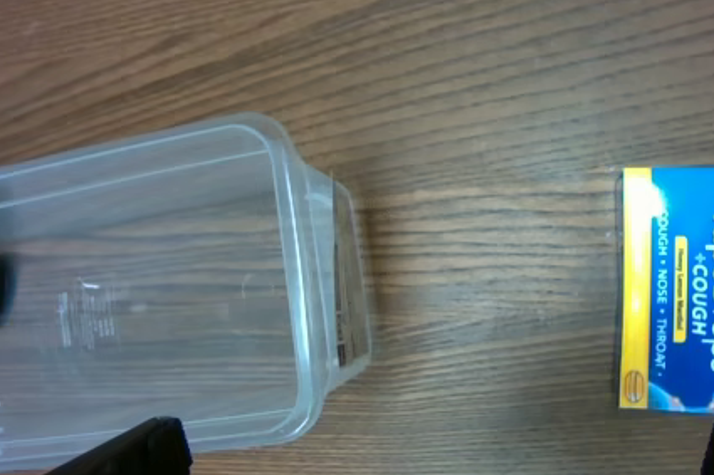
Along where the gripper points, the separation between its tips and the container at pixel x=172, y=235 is 9 inches.
